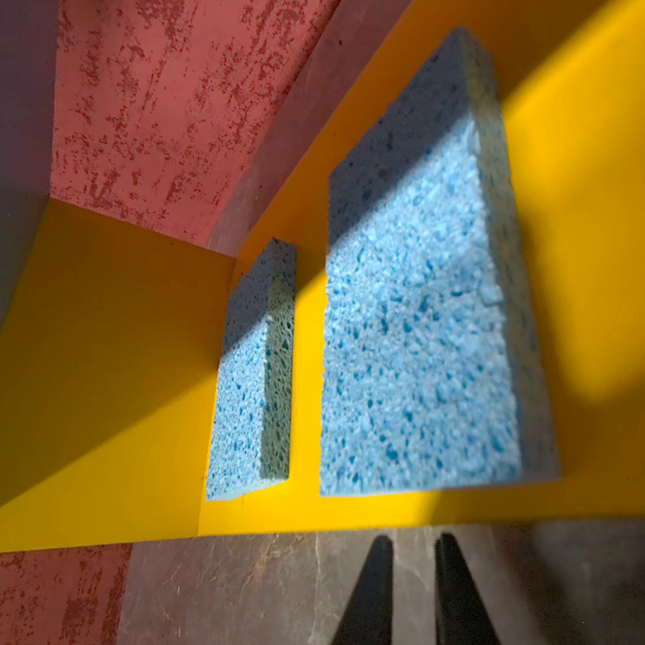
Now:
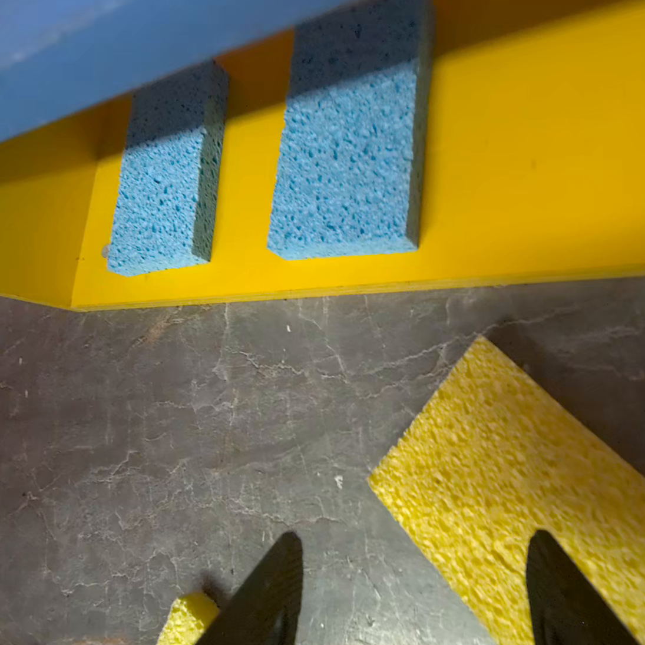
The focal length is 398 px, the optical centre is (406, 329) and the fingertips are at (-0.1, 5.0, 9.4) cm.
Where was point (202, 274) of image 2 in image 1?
[284, 495]
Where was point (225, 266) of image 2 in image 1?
[302, 485]
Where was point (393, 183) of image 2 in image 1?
[475, 357]
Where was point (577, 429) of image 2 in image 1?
out of view
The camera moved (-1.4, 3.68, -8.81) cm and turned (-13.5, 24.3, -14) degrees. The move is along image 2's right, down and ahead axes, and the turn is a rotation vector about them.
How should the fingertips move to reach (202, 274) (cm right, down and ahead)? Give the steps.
Match in image 1: (284, 495)
Lens distortion: small
With the camera's turn undone = (284, 495) rotated by (13.5, -24.3, 14) degrees = (38, 359)
Disparity in x = 38 − 202 = -164 px
Pixels from centre = 38 − 406 = -368 px
Depth = (focal length × move right − pixels from centre × move ahead) ÷ disparity = (398 × (-1.4) − (-368) × (-8.81)) ÷ (-164) = (-557.2 − 3242.08) ÷ (-164) = -3799.28 ÷ (-164) = 23.2 cm
Right of the camera ≈ -11.9 cm
Down from the camera ≈ -3.0 cm
Offset = (right, down, depth) − fingertips = (-11.9, -3.0, 23.2) − (-0.1, 5.0, 9.4) = (-11.8, -8.0, 13.8) cm
Between the fingers? no
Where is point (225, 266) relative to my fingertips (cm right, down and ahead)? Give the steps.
Match in image 1: (302, 485)
Lens distortion: small
With the camera's turn undone = (302, 485) rotated by (13.5, -24.3, 14) degrees = (67, 351)
Disparity in x = 67 − 225 = -158 px
Pixels from centre = 67 − 406 = -339 px
Depth = (focal length × move right − pixels from centre × move ahead) ÷ disparity = (398 × (-1.4) − (-339) × (-8.81)) ÷ (-158) = (-557.2 − 2986.59) ÷ (-158) = -3543.79 ÷ (-158) = 22.4 cm
Right of the camera ≈ -10.2 cm
Down from the camera ≈ -3.3 cm
Offset = (right, down, depth) − fingertips = (-10.2, -3.3, 22.4) − (-0.1, 5.0, 9.4) = (-10.1, -8.3, 13.0) cm
Between the fingers? no
